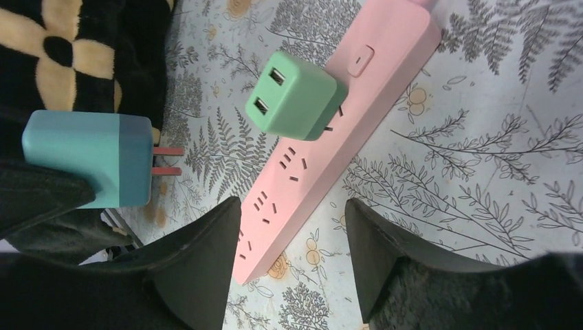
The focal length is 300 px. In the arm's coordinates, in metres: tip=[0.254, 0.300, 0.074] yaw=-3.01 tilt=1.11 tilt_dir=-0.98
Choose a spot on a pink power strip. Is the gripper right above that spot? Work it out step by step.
Pink power strip: at (331, 144)
Where the gripper would land: (362, 199)
Offset right in the image ≈ -0.005 m
Offset up in the image ≈ 0.036 m
Image right, in the arm's axes = (cos(yaw), sin(yaw)) = (cos(-3.01), sin(-3.01)) = (-0.991, -0.131)
Image up, in the arm's axes = (-sin(yaw), cos(yaw)) = (0.131, -0.991)
Move = offset right × image right + offset up × image up = -0.005 × (-0.991, -0.131) + 0.036 × (0.131, -0.991) = (0.010, -0.035) m
New position = tip + move = (0.254, 0.300) + (0.010, -0.035) = (0.264, 0.265) m
Distance to move = √(0.010² + (-0.035)²) = 0.036 m
Lined up (within 0.02 m)? 0.036 ≥ 0.02, so no
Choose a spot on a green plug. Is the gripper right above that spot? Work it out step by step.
Green plug: at (292, 97)
Where the gripper would land: (362, 199)
Offset right in the image ≈ 0.001 m
Offset up in the image ≈ 0.054 m
Image right, in the arm's axes = (cos(yaw), sin(yaw)) = (cos(-3.01), sin(-3.01)) = (-0.991, -0.131)
Image up, in the arm's axes = (-sin(yaw), cos(yaw)) = (0.131, -0.991)
Move = offset right × image right + offset up × image up = 0.001 × (-0.991, -0.131) + 0.054 × (0.131, -0.991) = (0.006, -0.054) m
New position = tip + move = (0.254, 0.300) + (0.006, -0.054) = (0.260, 0.246) m
Distance to move = √(0.006² + (-0.054)²) = 0.054 m
Lined up (within 0.02 m)? 0.054 ≥ 0.02, so no
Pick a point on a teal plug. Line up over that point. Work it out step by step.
Teal plug: at (90, 158)
Where the gripper would land: (362, 199)
Offset right in the image ≈ -0.043 m
Offset up in the image ≈ 0.022 m
Image right, in the arm's axes = (cos(yaw), sin(yaw)) = (cos(-3.01), sin(-3.01)) = (-0.991, -0.131)
Image up, in the arm's axes = (-sin(yaw), cos(yaw)) = (0.131, -0.991)
Move = offset right × image right + offset up × image up = -0.043 × (-0.991, -0.131) + 0.022 × (0.131, -0.991) = (0.045, -0.016) m
New position = tip + move = (0.254, 0.300) + (0.045, -0.016) = (0.299, 0.284) m
Distance to move = √(0.045² + (-0.016)²) = 0.048 m
Lined up before moving (within 0.02 m)? 0.048 ≥ 0.02, so no
